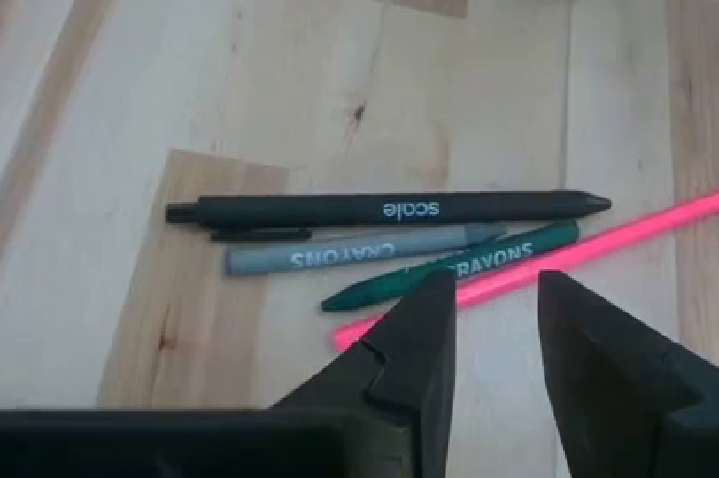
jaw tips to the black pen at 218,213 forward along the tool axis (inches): 2.5
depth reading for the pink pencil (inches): 8.0
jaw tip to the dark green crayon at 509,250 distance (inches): 3.2
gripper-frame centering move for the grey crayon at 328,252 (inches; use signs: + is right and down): (-1.8, 0.9)
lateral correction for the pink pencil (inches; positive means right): 2.2
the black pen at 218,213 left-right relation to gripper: left
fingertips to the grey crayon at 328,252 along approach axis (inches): 2.5
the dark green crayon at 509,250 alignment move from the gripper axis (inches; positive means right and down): (0.4, 1.1)
